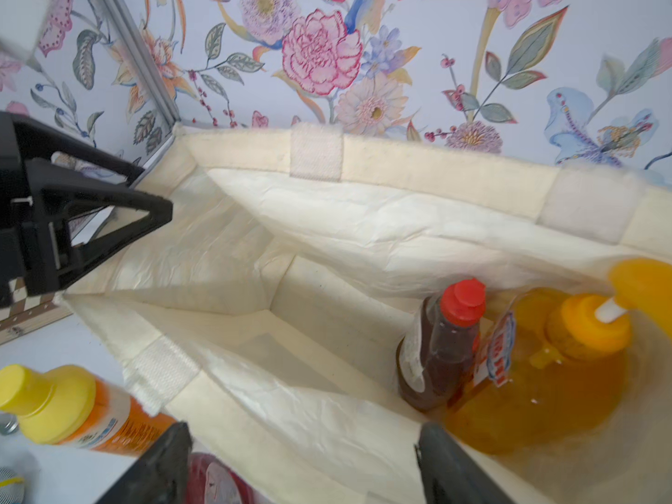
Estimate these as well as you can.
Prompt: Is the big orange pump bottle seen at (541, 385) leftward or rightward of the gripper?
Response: right

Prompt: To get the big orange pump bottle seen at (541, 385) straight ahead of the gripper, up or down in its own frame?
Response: down

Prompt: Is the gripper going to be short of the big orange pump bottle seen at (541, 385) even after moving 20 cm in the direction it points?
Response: no

